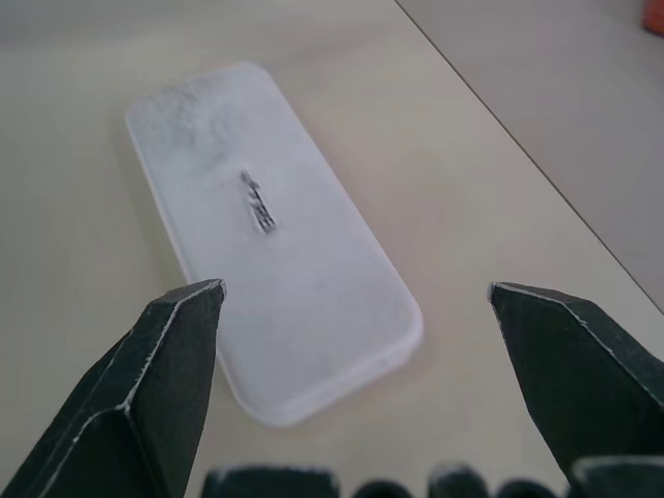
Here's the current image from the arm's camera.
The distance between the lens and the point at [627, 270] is 223 mm.
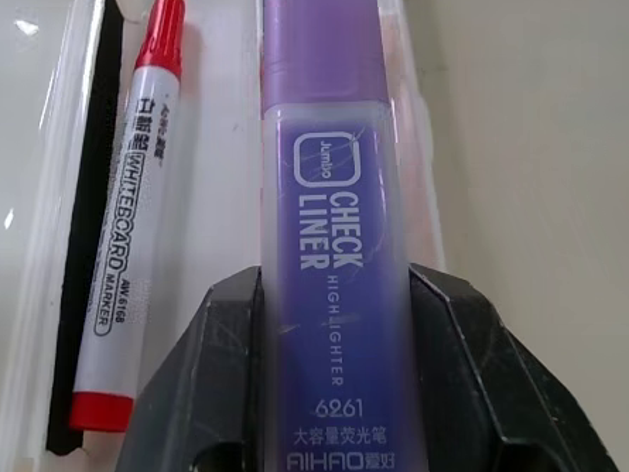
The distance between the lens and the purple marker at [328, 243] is 88 mm.
